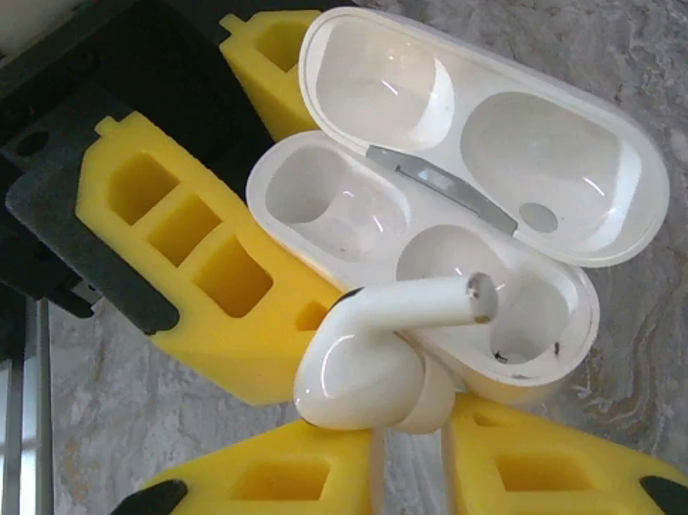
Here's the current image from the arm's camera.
[request] Camera's view: is rightward or leftward the way to push the earbud @ column 379, row 361 so it ends up touching the lid @ column 521, row 142? Return JSON.
[reply] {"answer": "rightward"}
[request] If the lid @ column 521, row 142 must leave the photo by the nearest side, which way does it travel, right or left? Return JSON.
[reply] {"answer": "right"}
